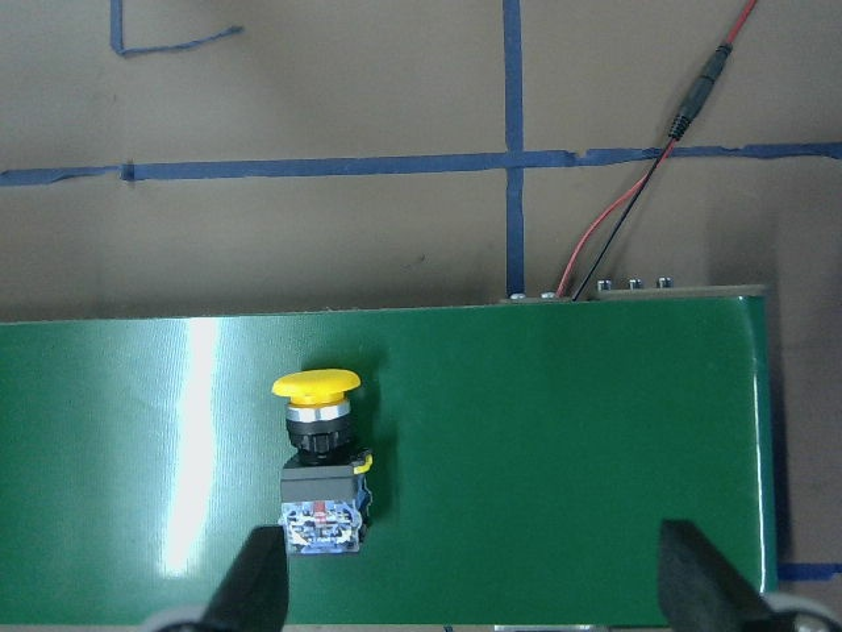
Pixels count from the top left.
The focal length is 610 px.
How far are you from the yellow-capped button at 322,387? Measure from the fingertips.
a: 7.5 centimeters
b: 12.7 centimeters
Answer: b
